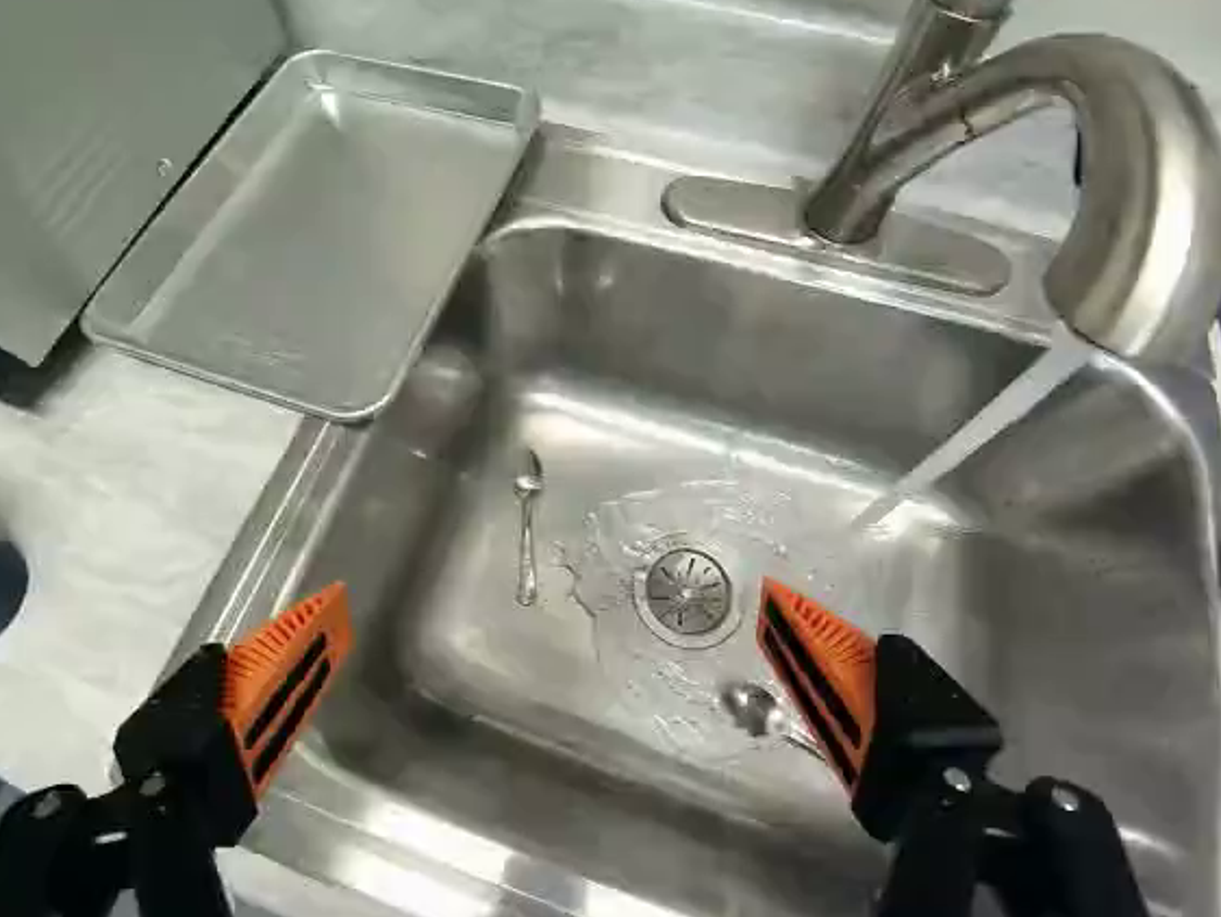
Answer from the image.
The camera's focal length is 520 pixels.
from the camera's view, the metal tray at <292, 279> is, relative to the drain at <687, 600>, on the left.
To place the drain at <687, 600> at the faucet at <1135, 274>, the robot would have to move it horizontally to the right in the image.
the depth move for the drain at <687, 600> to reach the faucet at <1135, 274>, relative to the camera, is closer
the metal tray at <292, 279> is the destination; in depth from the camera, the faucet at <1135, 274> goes farther
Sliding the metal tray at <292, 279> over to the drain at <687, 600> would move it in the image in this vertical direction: down.
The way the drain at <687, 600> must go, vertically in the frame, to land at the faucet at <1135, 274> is up.
